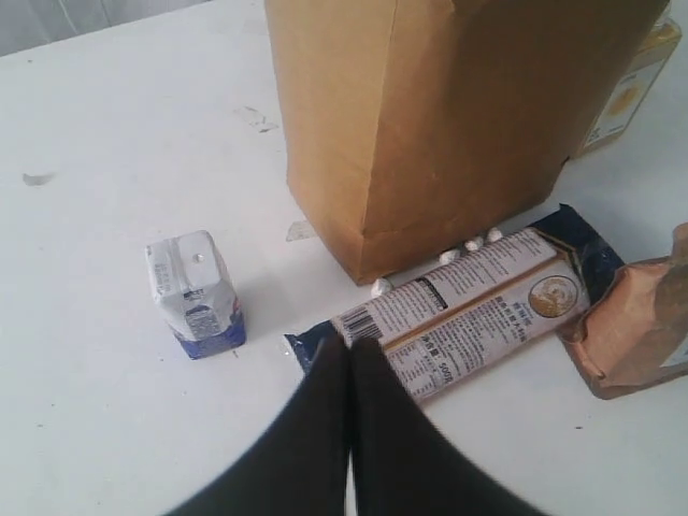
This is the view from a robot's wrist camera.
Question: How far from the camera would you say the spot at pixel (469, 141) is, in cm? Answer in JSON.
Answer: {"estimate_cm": 33.8}

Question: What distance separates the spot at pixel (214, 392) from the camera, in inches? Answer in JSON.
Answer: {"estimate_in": 15.8}

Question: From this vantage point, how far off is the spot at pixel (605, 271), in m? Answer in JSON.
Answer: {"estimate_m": 0.445}

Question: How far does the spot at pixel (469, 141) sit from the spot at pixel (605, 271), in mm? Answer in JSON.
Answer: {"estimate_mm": 197}

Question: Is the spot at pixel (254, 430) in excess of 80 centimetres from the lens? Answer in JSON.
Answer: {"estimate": false}

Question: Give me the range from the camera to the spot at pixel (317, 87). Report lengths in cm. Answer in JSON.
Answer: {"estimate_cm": 33.4}

